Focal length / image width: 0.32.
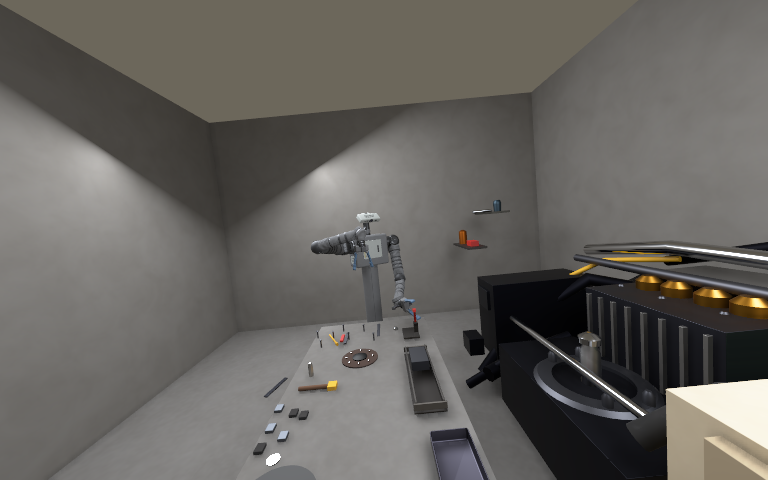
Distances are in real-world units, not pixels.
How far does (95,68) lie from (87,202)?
1.156 meters

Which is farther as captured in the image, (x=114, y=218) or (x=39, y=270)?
(x=114, y=218)

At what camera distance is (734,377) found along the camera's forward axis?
105.9 centimetres

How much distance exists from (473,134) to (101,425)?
15.684 feet

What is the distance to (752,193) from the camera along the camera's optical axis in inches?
64.09

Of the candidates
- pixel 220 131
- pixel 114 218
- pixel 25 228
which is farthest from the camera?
pixel 220 131

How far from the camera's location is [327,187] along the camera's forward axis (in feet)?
12.514

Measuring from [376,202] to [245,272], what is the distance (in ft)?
7.036

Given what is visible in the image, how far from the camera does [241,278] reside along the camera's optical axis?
3895 millimetres

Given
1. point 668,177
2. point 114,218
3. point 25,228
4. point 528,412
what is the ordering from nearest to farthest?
point 528,412 < point 25,228 < point 668,177 < point 114,218

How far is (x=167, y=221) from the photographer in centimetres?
284.4

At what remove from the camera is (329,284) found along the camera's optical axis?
12.838 feet

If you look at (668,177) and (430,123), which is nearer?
(668,177)

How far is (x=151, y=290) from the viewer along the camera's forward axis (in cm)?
257.1

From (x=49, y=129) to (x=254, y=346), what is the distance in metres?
2.695

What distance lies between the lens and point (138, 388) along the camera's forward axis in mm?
2348

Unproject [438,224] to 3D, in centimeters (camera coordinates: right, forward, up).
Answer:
(78.3, 386.6, 22.3)

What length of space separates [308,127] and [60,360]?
10.735 ft

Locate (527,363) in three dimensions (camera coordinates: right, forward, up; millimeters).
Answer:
(885, 1660, -762)

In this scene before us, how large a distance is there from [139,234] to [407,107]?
3.395m

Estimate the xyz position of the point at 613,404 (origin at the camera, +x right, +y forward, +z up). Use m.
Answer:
(1.032, 1.210, -0.740)

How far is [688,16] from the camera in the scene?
1.862 metres

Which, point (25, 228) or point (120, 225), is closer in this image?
point (25, 228)
